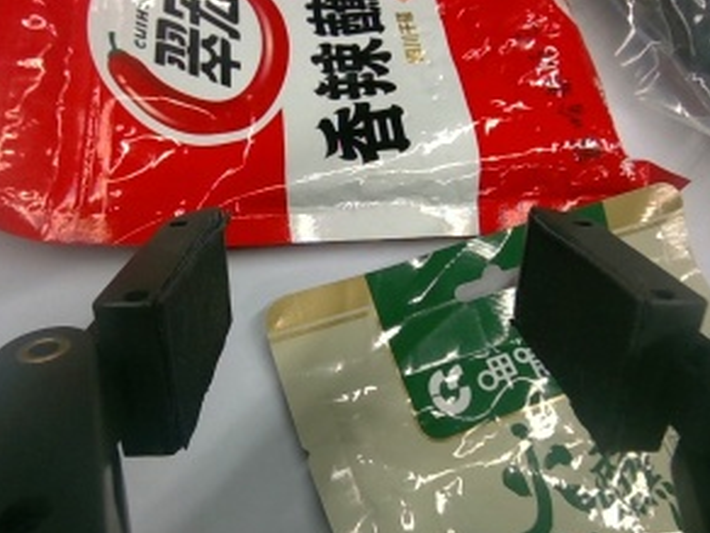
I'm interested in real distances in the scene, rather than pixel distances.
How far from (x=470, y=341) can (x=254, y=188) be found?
0.07m

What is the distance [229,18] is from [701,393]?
0.573ft

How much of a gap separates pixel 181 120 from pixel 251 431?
0.307 ft

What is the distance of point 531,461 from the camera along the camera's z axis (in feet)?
0.45

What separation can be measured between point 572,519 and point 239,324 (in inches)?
3.88

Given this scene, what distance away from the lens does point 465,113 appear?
167 mm

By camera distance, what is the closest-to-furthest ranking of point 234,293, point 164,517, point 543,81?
point 164,517, point 234,293, point 543,81

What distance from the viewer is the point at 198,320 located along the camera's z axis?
0.287 feet

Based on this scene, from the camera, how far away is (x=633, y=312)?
0.255 ft

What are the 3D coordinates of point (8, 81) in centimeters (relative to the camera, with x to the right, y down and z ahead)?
(-9.6, -5.1, 14.3)

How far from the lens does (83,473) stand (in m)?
0.05

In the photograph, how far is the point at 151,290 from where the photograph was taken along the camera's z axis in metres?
0.07

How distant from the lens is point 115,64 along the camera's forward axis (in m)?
0.16

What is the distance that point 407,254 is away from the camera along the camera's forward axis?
0.521 ft

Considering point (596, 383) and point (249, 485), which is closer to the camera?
point (596, 383)

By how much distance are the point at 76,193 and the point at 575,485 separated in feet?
0.50

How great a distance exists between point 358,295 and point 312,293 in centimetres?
1.3

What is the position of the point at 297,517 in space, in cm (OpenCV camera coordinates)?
(-1.3, 5.9, 12.3)

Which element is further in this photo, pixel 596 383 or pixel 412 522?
pixel 412 522

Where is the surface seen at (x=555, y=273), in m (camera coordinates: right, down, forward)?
(0.036, 0.001, 0.097)

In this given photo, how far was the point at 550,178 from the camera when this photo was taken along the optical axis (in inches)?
6.48

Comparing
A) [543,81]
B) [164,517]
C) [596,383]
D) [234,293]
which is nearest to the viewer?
[596,383]

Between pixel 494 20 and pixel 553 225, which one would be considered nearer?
pixel 553 225
